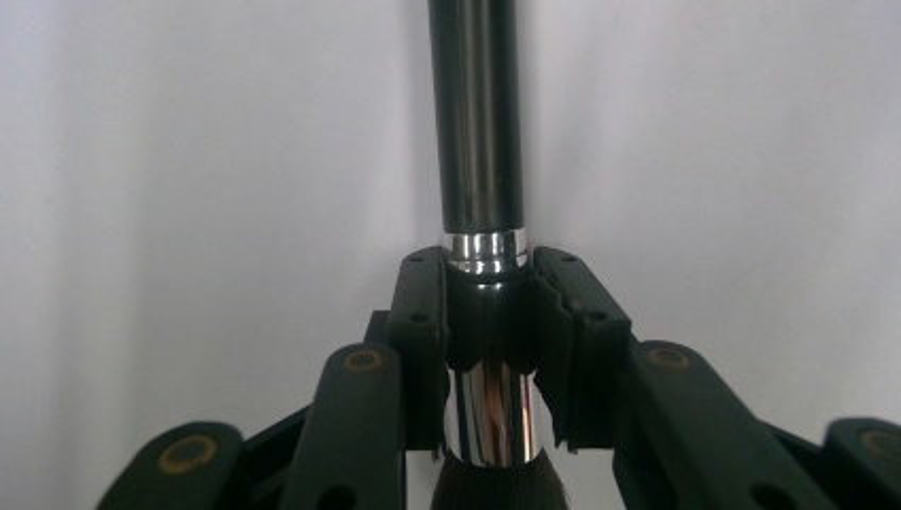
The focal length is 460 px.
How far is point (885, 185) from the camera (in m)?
0.104
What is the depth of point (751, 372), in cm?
11.7
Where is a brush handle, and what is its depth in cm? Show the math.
Location: (474, 24)
Edge pixels: (438, 118), (516, 113)
Apparent size = √((516 - 438)² + (118 - 113)²) = 78 px
Physical size ≈ 1.4 cm
Distance = focal length · physical size / apparent size = 460 · 1.4 / 78 = 8.3 cm
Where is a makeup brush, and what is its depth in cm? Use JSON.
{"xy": [498, 474], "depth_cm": 8.6}
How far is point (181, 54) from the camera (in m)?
0.109
